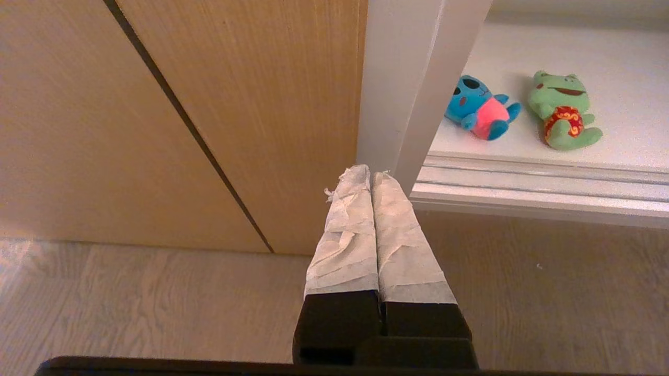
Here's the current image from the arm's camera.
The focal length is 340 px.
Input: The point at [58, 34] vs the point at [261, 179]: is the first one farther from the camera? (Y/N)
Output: N
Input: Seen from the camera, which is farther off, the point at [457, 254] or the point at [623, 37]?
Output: The point at [623, 37]
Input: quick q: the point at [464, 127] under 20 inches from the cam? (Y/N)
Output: N
